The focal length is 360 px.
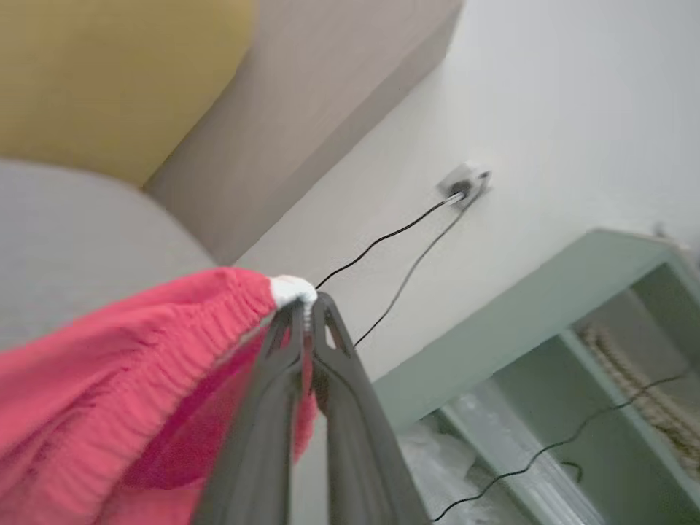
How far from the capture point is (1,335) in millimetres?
195

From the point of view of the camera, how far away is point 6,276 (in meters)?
0.22

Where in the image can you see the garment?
(57, 394)

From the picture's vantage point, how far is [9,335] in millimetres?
200

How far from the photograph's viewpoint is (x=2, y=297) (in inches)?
8.36

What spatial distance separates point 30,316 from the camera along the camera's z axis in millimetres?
220

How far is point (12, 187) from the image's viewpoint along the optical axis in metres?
0.29

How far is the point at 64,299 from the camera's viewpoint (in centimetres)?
25.1

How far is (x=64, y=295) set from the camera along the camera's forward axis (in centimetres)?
25.4
